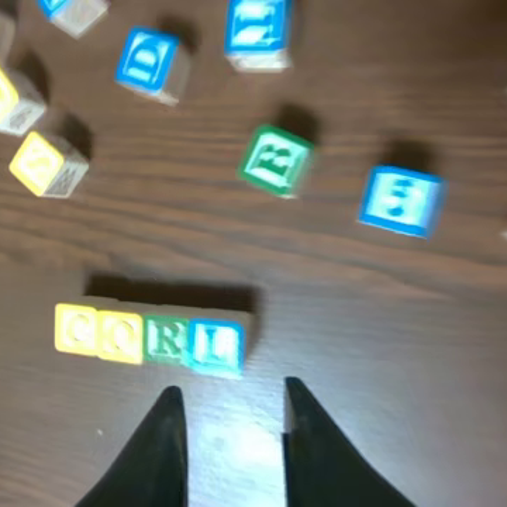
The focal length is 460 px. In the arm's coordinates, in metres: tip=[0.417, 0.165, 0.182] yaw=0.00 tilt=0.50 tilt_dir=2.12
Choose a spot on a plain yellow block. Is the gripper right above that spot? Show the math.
Plain yellow block: at (119, 324)
Going straight down, the gripper lands at: (306, 307)
Offset right in the picture: about -0.109 m
Offset up in the picture: about -0.011 m
Picture right, in the arm's axes = (cos(yaw), sin(yaw)) = (cos(0.00), sin(0.00)) = (1.000, 0.000)
Picture up, in the arm's axes = (-sin(yaw), cos(yaw)) = (0.000, 1.000)
Move = offset right * picture right + offset up * picture up = -0.109 * (1.000, 0.000) + (-0.011) * (0.000, 1.000) = (-0.109, -0.011) m
New position = tip + move = (0.417, 0.165) + (-0.109, -0.011) = (0.308, 0.154) m
Distance to move = sqrt((-0.109)^2 + (-0.011)^2) = 0.110 m
Lined up (within 0.02 m)? 0.110 >= 0.02, so no
